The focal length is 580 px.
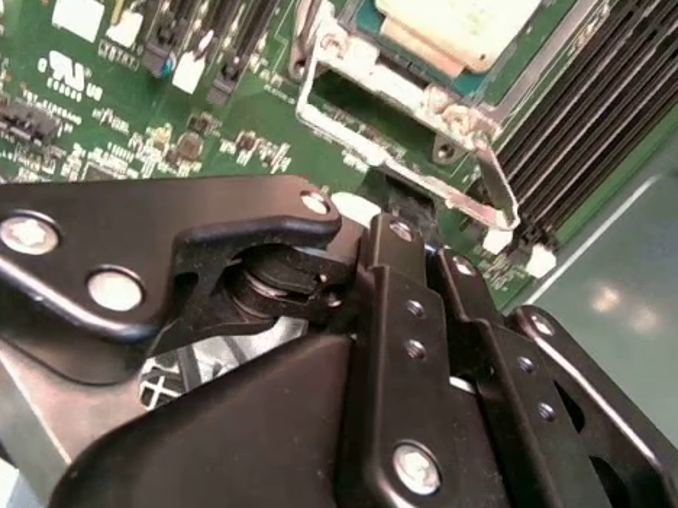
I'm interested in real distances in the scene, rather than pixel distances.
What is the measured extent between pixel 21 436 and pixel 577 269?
7.72 inches

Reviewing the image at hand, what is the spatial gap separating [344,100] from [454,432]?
142mm

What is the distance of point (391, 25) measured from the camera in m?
0.174

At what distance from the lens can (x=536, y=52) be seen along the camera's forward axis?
183 mm

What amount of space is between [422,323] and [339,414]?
0.081ft

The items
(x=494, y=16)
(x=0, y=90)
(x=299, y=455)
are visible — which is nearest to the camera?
(x=299, y=455)

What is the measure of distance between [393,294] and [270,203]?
3.0 centimetres

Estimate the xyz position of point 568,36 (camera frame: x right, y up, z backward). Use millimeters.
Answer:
(72, 68, -180)

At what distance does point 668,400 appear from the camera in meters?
0.154

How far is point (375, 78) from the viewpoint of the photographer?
185mm

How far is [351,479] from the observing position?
6.4 centimetres

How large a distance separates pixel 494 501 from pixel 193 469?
1.63 inches

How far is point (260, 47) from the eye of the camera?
18.6 centimetres

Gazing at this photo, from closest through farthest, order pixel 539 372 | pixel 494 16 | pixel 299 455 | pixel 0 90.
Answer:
pixel 299 455, pixel 539 372, pixel 494 16, pixel 0 90

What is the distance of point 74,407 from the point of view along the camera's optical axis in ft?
0.229

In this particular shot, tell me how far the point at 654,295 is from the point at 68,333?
0.557ft

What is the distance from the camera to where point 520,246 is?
204mm

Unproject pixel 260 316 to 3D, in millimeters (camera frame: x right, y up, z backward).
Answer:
(-16, -13, -116)

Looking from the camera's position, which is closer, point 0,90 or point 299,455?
point 299,455

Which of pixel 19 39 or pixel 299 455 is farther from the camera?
pixel 19 39

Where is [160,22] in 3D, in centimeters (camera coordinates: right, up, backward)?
(-5.3, 6.8, -17.4)

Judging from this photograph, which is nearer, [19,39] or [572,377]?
[572,377]

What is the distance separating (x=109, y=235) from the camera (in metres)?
0.080
